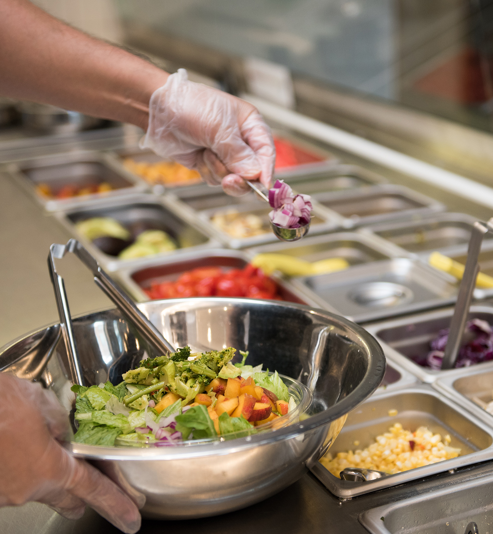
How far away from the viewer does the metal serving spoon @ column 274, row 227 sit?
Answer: 93.0 cm
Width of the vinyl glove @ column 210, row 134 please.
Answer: 8.4 cm
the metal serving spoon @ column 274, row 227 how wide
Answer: 3.6 cm
